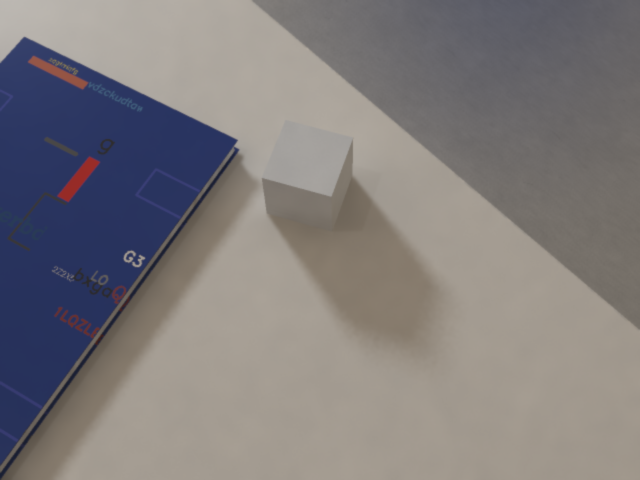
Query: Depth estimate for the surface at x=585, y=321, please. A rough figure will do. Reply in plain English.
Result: Its depth is about 42 cm.
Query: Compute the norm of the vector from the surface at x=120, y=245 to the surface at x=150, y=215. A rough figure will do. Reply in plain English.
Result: Roughly 2 cm.
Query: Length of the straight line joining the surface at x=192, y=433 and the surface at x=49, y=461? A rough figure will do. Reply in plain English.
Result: Looks like 6 cm.
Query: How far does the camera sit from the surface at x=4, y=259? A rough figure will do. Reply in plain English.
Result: The camera is 43 cm from the surface at x=4, y=259.
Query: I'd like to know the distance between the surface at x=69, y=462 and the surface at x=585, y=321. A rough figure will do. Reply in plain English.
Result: That's roughly 23 cm.
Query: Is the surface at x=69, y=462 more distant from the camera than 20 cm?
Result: Yes
